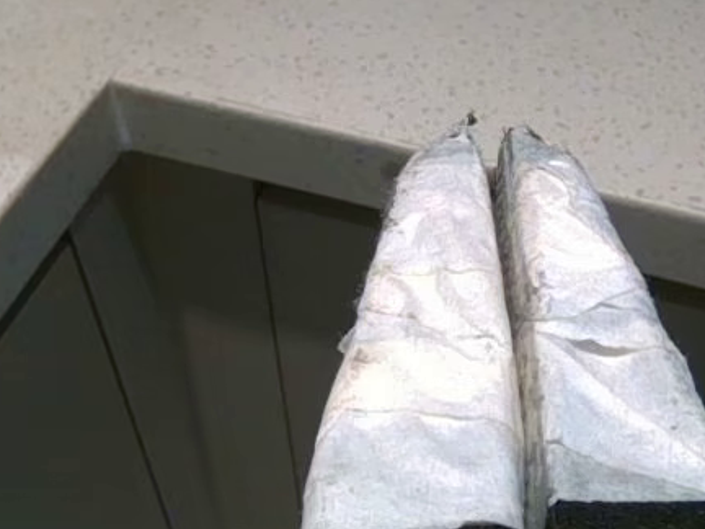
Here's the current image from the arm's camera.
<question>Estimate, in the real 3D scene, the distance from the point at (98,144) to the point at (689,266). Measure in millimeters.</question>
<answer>253 millimeters</answer>
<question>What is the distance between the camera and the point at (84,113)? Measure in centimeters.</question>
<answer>44.9 centimeters</answer>
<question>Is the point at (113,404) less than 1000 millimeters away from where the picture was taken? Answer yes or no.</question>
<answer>yes</answer>
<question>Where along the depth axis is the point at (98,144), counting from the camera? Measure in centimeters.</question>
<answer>46.5 centimeters</answer>
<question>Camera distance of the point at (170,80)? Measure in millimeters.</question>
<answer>458 millimeters</answer>
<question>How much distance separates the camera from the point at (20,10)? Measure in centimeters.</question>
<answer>49.6 centimeters</answer>
